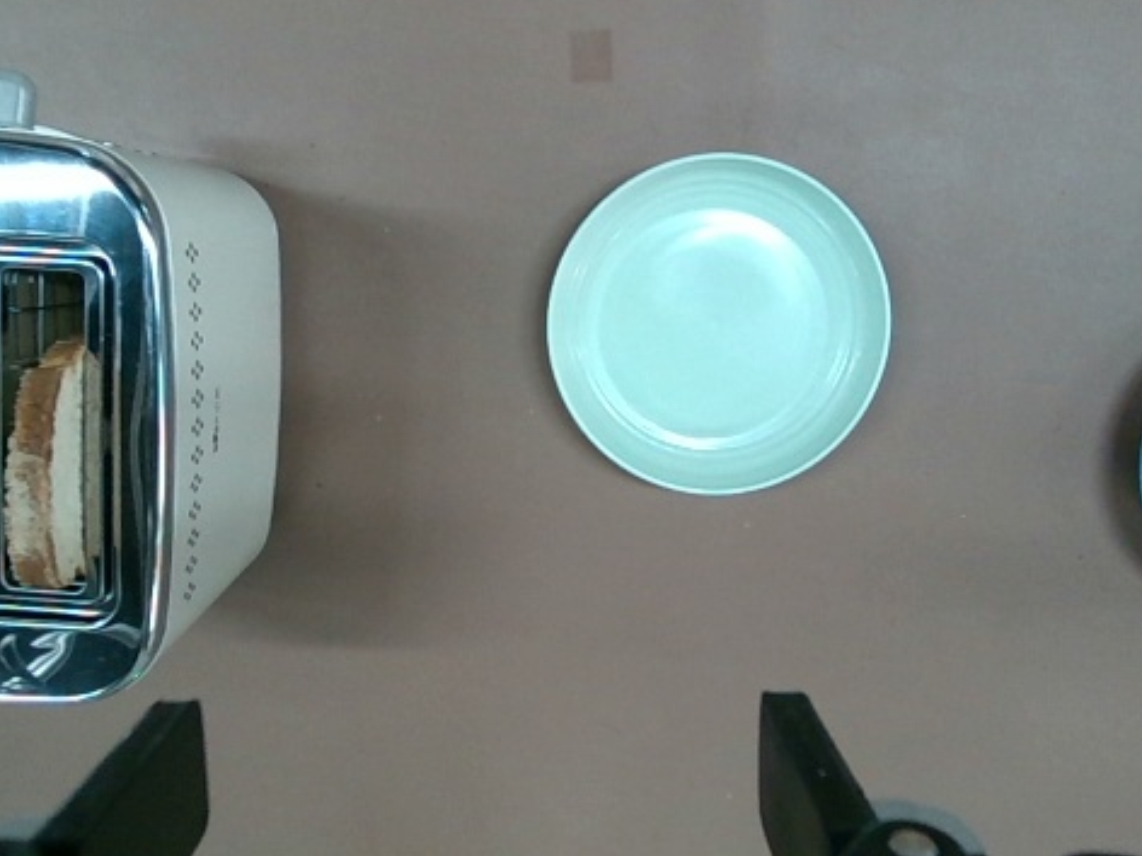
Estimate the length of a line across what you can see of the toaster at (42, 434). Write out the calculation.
True span ~ 24.8 cm
Opposite edges: (42, 126), (42, 700)
Span in the image = 700 - 126 = 574 px
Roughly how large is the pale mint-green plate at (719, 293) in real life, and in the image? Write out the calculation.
True span ~ 19.8 cm
Opposite edges: (548, 322), (889, 322)
Span in the image = 889 - 548 = 341 px
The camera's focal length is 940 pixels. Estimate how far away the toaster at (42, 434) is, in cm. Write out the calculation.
Depth = focal length * true span / span in the image = 940 * 24.8 / 574 = 40.6 cm
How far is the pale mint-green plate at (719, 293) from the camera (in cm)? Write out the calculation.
Depth = focal length * true span / span in the image = 940 * 19.8 / 341 = 54.6 cm
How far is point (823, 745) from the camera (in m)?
0.129
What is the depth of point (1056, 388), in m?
0.567
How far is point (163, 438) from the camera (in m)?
0.399
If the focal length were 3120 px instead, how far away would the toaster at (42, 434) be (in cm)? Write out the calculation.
Depth = focal length * true span / span in the image = 3120 * 24.8 / 574 = 134.8 cm
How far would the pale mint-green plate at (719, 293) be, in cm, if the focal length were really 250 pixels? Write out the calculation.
Depth = focal length * true span / span in the image = 250 * 19.8 / 341 = 14.5 cm
